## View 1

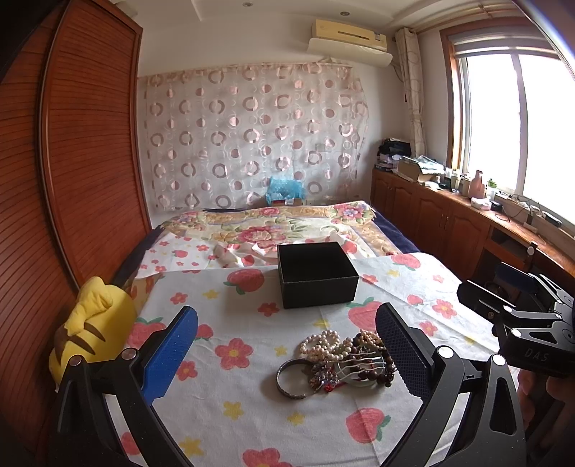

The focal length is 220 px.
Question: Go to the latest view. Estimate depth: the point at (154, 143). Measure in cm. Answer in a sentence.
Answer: From where the picture was taken, the point at (154, 143) is about 174.1 cm away.

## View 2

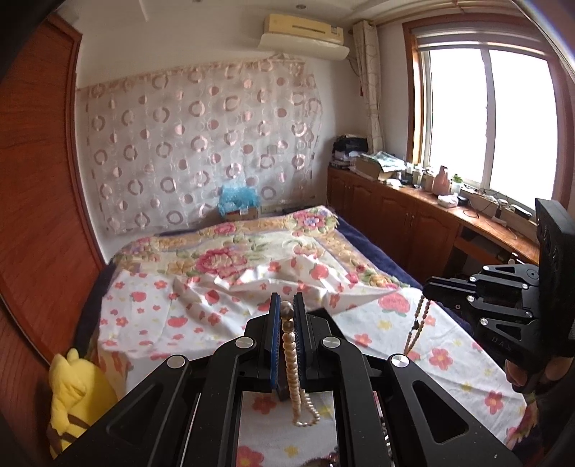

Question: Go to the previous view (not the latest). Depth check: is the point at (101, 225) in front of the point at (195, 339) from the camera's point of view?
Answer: nope

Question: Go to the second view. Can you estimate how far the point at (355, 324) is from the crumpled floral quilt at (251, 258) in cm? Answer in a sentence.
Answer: A string stretched from the crumpled floral quilt at (251, 258) to the point at (355, 324) would measure 78.0 cm.

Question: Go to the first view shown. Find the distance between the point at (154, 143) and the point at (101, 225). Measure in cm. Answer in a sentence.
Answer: The straight-line distance between the point at (154, 143) and the point at (101, 225) is 145.6 cm.

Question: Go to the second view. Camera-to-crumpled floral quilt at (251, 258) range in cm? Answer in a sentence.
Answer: By my estimate, the crumpled floral quilt at (251, 258) is 111.8 cm from the camera.

